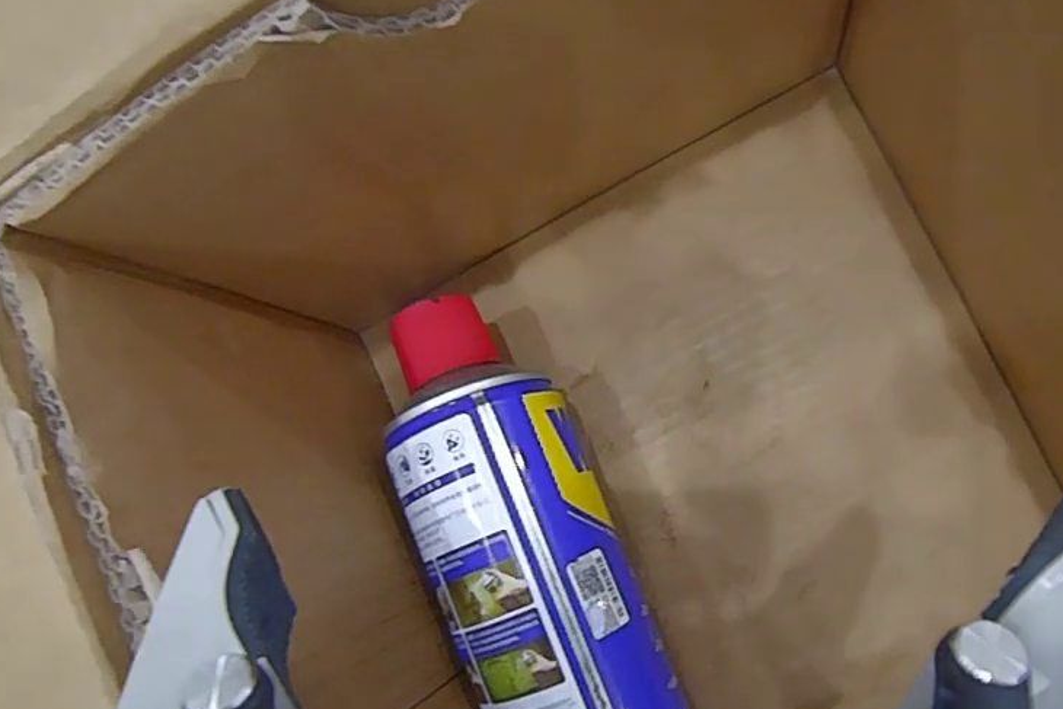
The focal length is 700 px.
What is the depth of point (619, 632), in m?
0.22
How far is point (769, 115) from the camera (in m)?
0.26
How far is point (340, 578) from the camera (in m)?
0.21
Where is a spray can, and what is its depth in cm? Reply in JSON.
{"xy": [549, 607], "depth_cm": 21.1}
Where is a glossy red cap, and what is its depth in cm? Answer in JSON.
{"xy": [440, 342], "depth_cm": 23.5}
